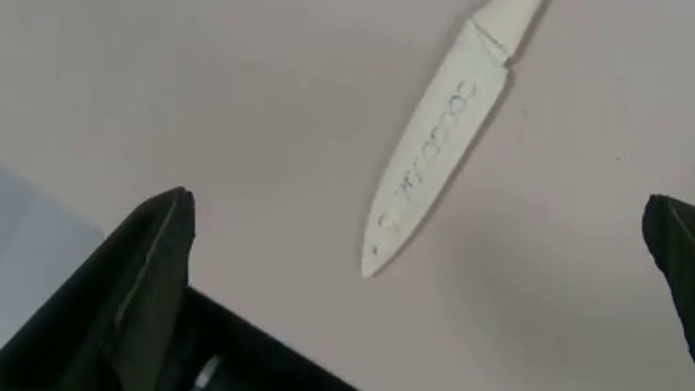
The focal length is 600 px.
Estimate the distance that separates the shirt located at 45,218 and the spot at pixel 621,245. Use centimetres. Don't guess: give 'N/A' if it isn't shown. N/A
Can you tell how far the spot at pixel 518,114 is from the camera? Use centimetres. 24.6 cm
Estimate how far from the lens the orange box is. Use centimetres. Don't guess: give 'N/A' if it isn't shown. N/A
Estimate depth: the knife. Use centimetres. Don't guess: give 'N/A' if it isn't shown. 24.6 cm
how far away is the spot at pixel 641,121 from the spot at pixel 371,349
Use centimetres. 14.5 cm
